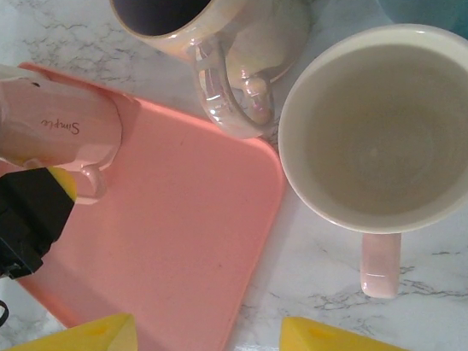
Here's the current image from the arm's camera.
Input: Does the pink-handled mug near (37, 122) lie within pixel columns width / 2 to width?
Output: no
Input: Suppose the pink-handled mug gets bumped leftward in the photo. Does that move it toward the centre?
Output: no
